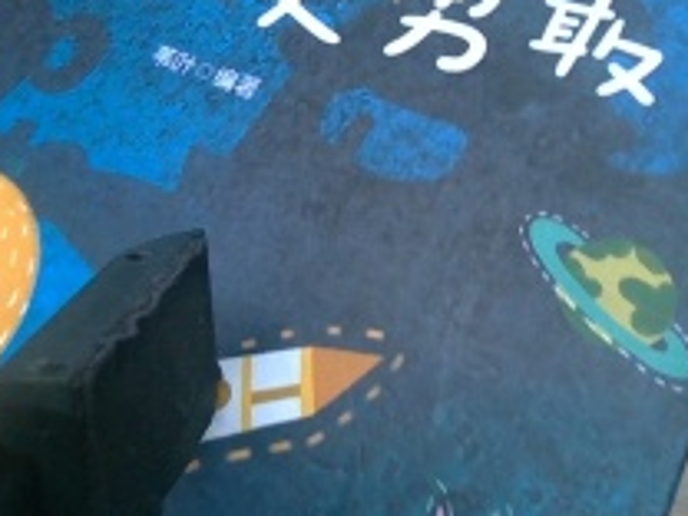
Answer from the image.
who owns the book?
Can't tell from the photo, nothing in view shows who owns it.
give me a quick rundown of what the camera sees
A dark blue book cover with a space theme fills most of the view, showing a rocket with a dashed outline, a ringed green planet and white Chinese characters near the top. A black gripper finger comes in from the lower left and hides part of the rocket.
Estimate depth: the cover located at (372,167). In mm, please. Digits only.
116
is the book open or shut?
It's shut, with its illustrated cover facing the camera.
